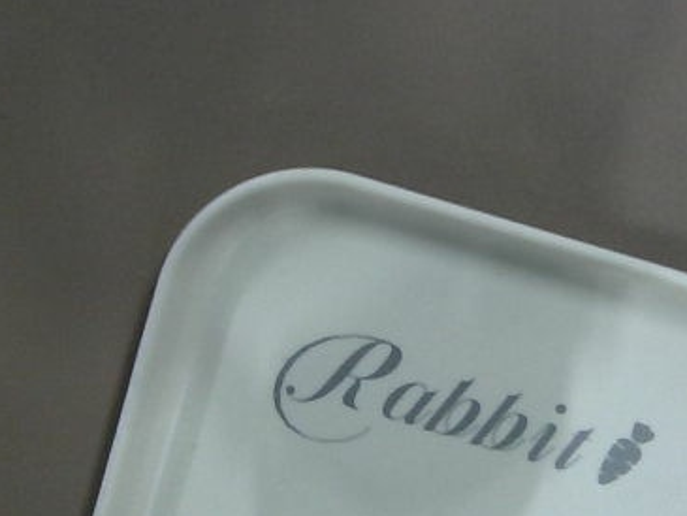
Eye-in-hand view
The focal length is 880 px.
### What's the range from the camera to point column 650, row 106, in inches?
7.7 in.

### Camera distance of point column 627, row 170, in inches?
7.8 in.

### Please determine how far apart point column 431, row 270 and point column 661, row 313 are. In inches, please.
2.1 in.

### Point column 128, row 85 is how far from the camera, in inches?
8.2 in.

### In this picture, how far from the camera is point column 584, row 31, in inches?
7.7 in.

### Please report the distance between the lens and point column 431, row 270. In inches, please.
8.0 in.

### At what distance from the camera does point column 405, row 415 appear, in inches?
8.1 in.

